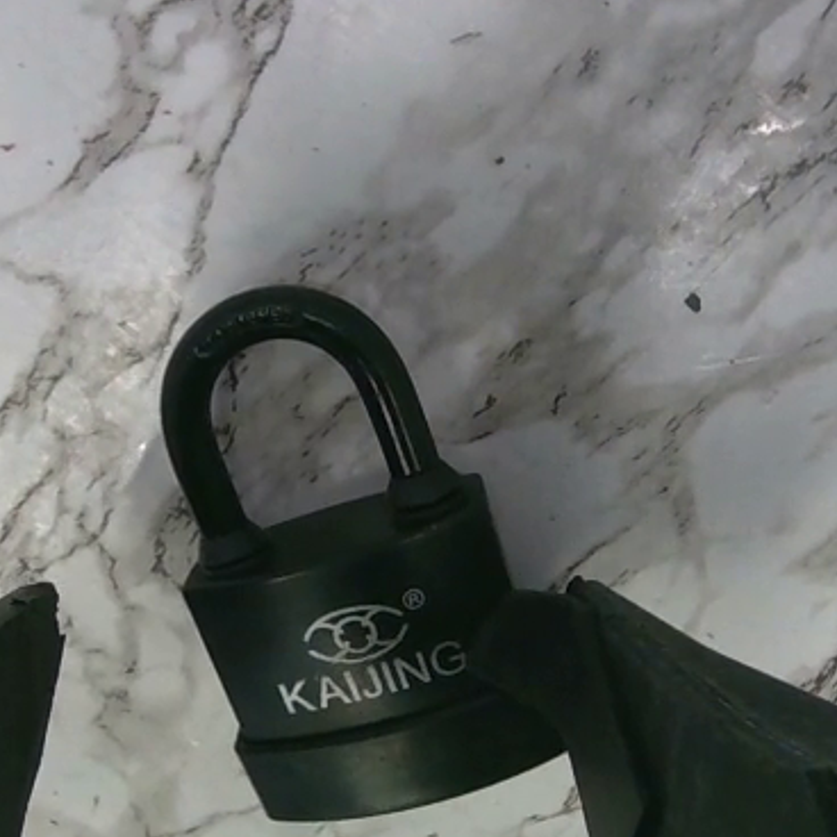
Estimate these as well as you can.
What does the black padlock measure lengthwise? Answer in a sentence.
Lengthwise, the black padlock comes in at around 8.9 cm.
How far does the camera sit from the black padlock? Answer in a sentence.
Looking through the camera, the black padlock is about 14.2 cm away.
Please work out how wide the black padlock is. Answer in a sentence.
The real width of the black padlock is roughly 5.3 cm.
